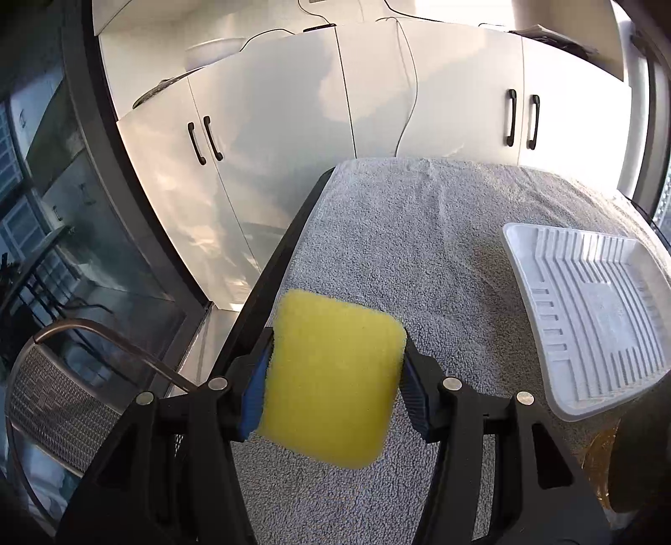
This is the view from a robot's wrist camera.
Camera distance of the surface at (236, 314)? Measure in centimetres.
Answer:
117.0 centimeters
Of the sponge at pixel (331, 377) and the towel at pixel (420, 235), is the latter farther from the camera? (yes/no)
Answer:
Yes
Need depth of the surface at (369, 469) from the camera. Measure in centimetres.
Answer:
12.0 centimeters
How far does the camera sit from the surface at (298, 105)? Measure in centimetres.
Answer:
47.7 centimeters
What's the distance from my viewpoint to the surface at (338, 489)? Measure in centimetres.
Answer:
11.2 centimeters
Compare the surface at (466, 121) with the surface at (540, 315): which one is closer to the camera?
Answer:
The surface at (540, 315)
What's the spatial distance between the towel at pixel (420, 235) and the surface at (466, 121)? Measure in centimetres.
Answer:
35.4 centimeters
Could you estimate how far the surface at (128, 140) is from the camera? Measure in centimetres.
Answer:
57.9 centimeters
